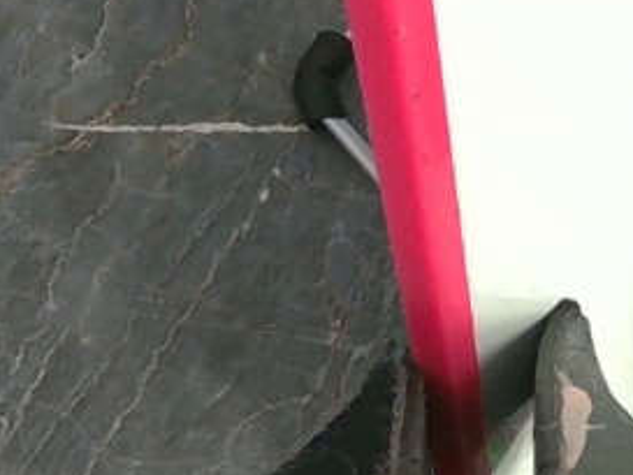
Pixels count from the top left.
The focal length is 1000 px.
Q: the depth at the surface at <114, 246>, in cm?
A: 23
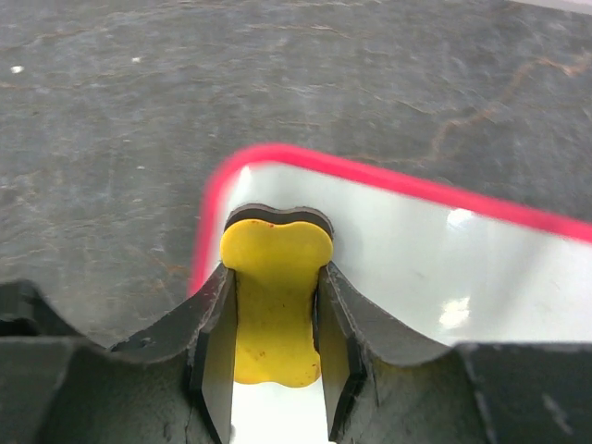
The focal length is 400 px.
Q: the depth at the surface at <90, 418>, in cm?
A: 3
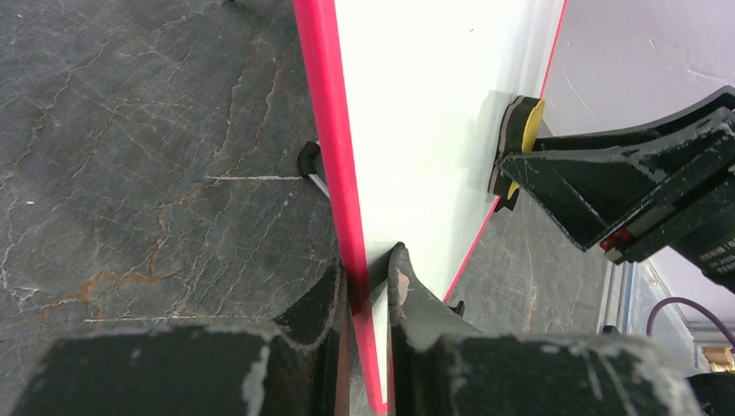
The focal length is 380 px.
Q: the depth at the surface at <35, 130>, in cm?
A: 17
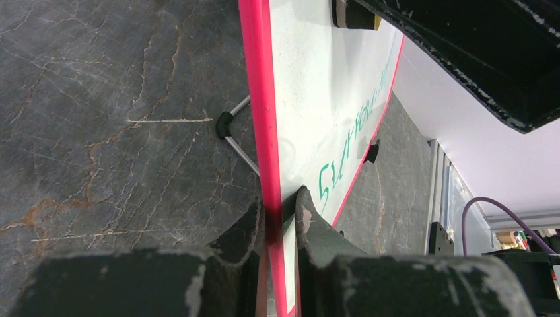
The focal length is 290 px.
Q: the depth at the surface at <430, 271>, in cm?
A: 3
